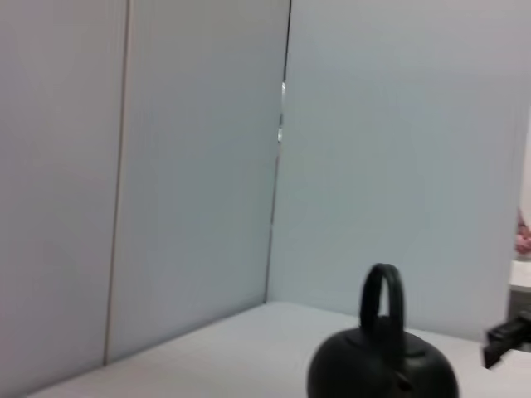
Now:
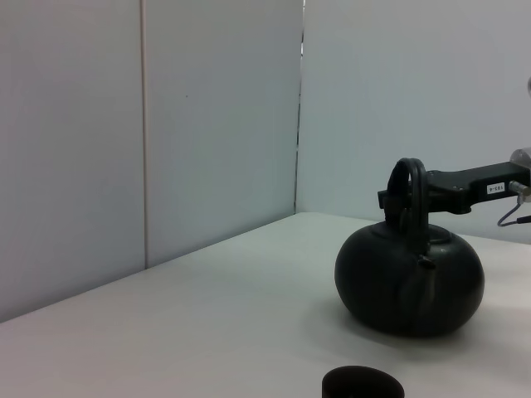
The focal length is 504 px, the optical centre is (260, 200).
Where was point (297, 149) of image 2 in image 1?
[270, 237]
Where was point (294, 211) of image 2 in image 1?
[265, 300]
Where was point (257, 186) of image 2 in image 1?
[228, 274]
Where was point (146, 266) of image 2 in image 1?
[105, 362]
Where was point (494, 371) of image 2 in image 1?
out of view
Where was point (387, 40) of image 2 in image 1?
[360, 138]
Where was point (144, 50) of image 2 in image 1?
[123, 140]
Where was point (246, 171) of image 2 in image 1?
[218, 258]
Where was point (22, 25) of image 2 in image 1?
out of view
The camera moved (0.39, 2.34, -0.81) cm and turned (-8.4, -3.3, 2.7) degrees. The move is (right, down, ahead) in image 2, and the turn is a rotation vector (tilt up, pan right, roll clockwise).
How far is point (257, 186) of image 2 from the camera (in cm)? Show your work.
In image 1: (228, 274)
Lens distortion: small
Corrected for the turn = (228, 274) rotated by (8.4, 3.3, -2.7) degrees = (259, 200)
Parallax in y = 200 − 186 = 14 px
Pixels from centre = 200 − 200 = 0 px
Depth = (focal length × move down − pixels from centre × move ahead) ÷ parallax = (504 × 2.34 − 0 × (-0.81)) ÷ 14 = (1179.36 − 0) ÷ 14 = 1179.36 ÷ 14 = 84.2 cm
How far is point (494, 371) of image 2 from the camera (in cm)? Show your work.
In image 1: out of view, so can't triangulate
Depth by eye ≈ 39.9 cm
